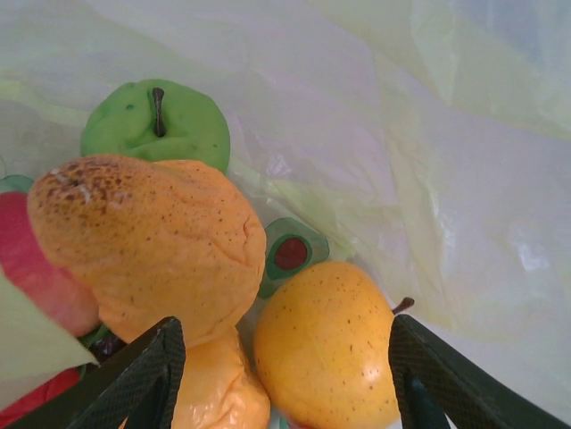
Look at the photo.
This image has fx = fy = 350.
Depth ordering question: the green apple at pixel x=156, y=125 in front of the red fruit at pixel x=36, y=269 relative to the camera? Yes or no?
No
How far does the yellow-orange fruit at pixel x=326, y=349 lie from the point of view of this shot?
The depth of the yellow-orange fruit at pixel x=326, y=349 is 14.0 centimeters.
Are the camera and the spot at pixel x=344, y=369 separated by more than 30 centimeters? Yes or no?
No
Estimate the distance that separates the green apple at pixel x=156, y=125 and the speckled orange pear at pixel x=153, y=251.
A string stretched from the green apple at pixel x=156, y=125 to the speckled orange pear at pixel x=153, y=251 would measure 7.5 centimeters.
